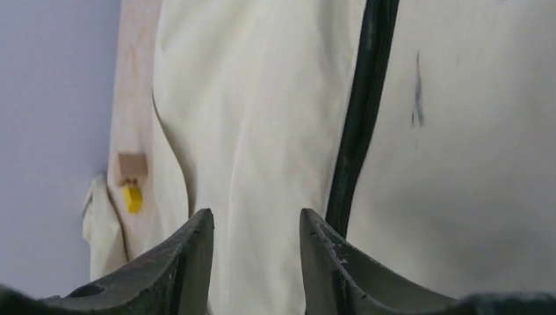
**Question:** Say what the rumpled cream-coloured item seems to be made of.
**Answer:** It seems to be made of fabric.

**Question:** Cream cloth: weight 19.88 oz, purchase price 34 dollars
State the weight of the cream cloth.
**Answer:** 19.88 oz

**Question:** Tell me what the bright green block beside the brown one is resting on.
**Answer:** The block beside the brown one is yellow, not green, and it rests on a light tan surface.

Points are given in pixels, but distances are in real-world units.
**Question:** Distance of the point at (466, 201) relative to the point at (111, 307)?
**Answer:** From the point at (111, 307) to the point at (466, 201) it is 11.4 cm.

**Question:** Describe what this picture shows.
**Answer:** Two dark gripper fingers reach over rumpled cream-coloured cloth with a long black strip across it, while a small brown block and a yellow one sit off to the left.

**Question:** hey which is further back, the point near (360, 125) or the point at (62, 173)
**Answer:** Looking at the point near (360, 125) and the point at (62, 173), the one further back is the point at (62, 173).

